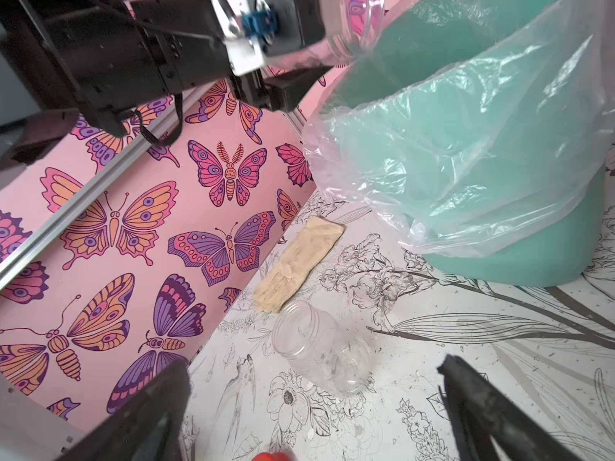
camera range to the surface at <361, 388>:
13.3 inches.
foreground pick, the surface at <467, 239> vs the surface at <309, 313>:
The surface at <467, 239>.
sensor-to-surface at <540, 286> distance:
10.6 inches.
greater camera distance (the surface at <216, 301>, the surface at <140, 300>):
The surface at <216, 301>.
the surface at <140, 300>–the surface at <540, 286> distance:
29.8 inches.
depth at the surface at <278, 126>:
30.9 inches.
